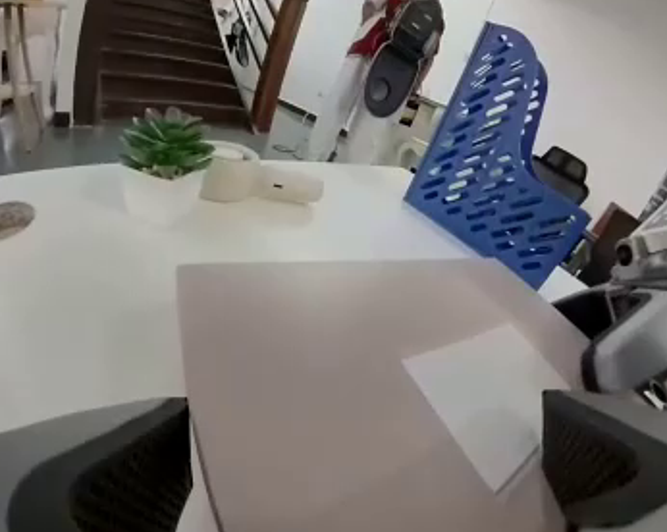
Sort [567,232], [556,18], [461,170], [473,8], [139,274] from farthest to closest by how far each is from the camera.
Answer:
[473,8]
[556,18]
[461,170]
[567,232]
[139,274]

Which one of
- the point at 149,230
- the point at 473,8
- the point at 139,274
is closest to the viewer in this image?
the point at 139,274

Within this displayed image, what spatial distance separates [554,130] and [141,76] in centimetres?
336.5

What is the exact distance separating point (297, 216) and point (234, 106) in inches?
102.87

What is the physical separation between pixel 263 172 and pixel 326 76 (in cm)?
369.2

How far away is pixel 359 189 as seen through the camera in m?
0.442

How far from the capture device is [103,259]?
0.607 feet

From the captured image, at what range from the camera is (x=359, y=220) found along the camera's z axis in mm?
352

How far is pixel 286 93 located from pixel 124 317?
4.425 meters

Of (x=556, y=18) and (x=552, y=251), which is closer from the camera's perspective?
(x=552, y=251)

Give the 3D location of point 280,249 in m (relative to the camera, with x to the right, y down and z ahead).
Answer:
(-0.047, -0.014, 0.258)

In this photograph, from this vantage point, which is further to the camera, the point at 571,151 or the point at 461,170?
the point at 571,151

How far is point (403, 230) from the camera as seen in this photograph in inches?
14.59

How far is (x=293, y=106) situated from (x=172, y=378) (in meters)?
4.290

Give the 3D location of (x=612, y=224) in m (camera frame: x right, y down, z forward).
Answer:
(1.784, -0.252, 1.360)

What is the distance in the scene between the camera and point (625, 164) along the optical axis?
4.979 ft

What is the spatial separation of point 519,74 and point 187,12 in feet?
11.650

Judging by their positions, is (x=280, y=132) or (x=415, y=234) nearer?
(x=415, y=234)

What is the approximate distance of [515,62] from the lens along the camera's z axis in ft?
0.945

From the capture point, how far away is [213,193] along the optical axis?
0.272 meters

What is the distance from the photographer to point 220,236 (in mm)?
245

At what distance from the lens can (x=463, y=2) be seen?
77.66 inches

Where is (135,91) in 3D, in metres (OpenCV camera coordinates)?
(-1.571, -1.315, 1.848)
